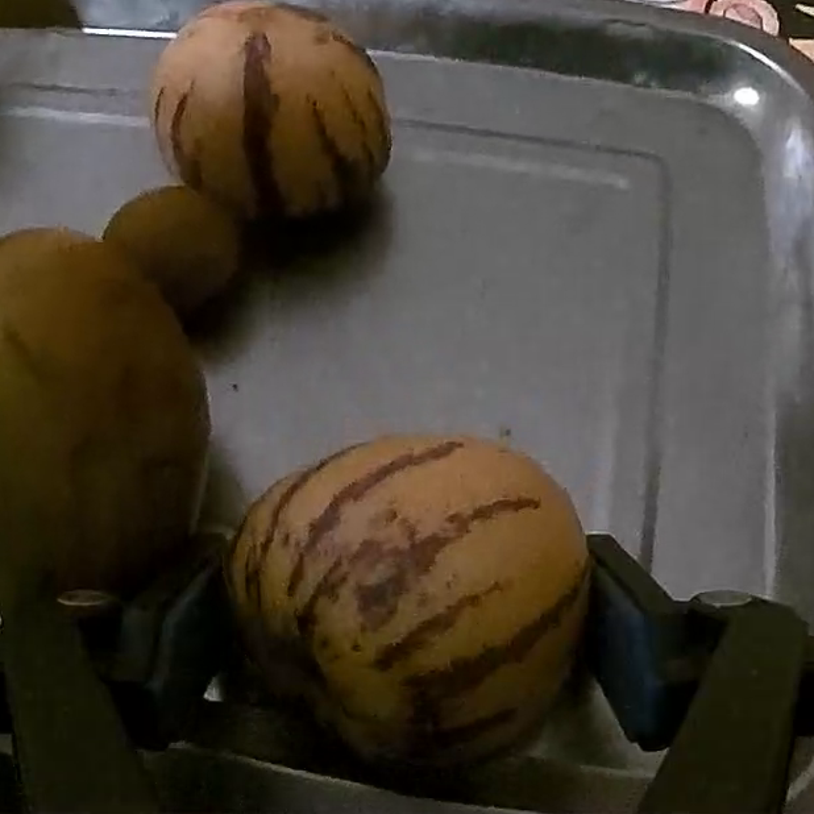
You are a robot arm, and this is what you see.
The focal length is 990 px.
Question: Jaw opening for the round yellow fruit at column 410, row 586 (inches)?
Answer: 1.8 in, roughly.

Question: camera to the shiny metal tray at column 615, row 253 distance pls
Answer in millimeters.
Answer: Maybe 215 mm.

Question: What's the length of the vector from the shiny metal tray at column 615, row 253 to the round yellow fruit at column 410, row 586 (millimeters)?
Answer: Best guess: 123 mm.

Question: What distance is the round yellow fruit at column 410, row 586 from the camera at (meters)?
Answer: It's roughly 0.110 m from the lens.

